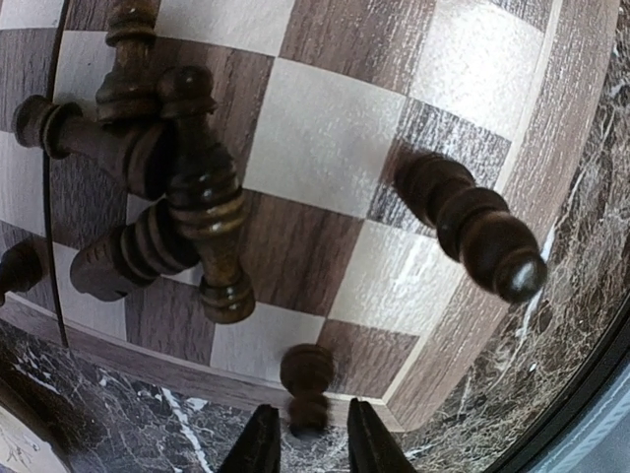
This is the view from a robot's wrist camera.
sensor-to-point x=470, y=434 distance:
16.0 cm.
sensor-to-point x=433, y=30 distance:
6.1 cm.
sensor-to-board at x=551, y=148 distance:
7.1 cm.
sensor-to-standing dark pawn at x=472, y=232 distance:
4.7 cm.
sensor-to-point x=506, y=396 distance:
14.6 cm.
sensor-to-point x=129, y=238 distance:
6.9 cm.
